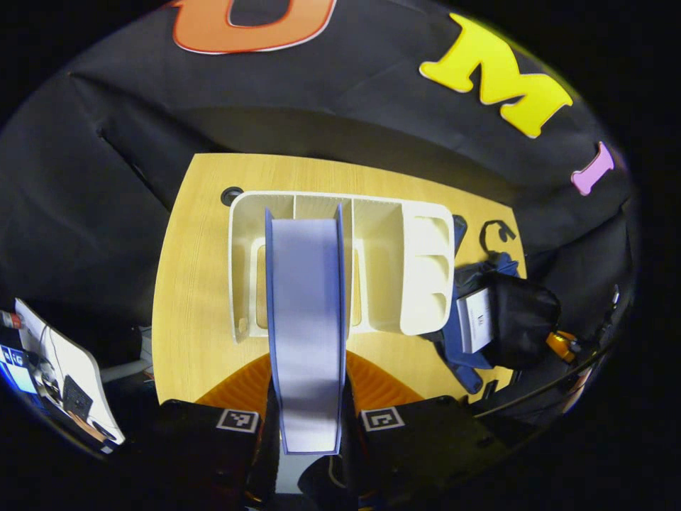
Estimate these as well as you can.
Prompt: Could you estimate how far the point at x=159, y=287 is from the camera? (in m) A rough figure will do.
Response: 0.33 m

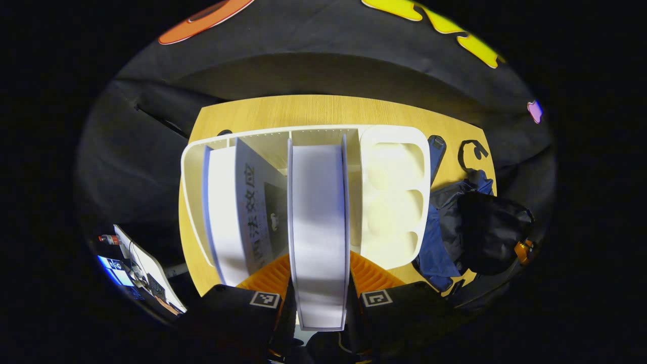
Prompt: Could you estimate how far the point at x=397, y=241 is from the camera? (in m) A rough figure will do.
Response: 0.20 m

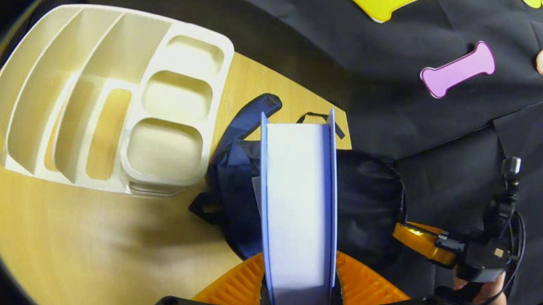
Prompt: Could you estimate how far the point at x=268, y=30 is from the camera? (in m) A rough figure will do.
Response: 0.46 m

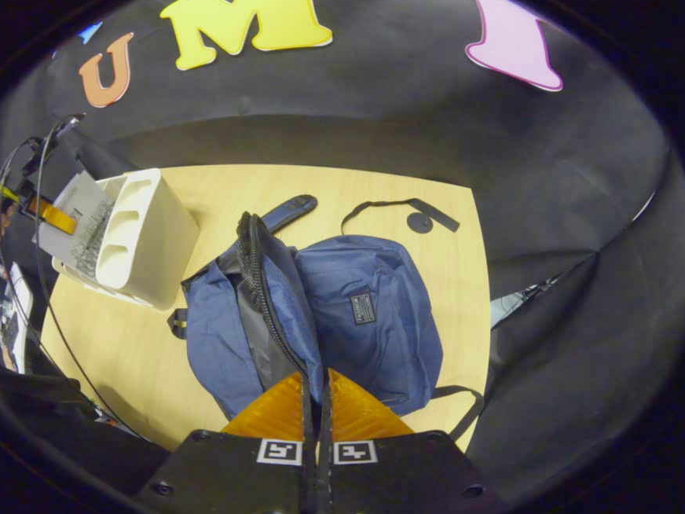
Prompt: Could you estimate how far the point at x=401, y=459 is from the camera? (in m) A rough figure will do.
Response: 0.05 m

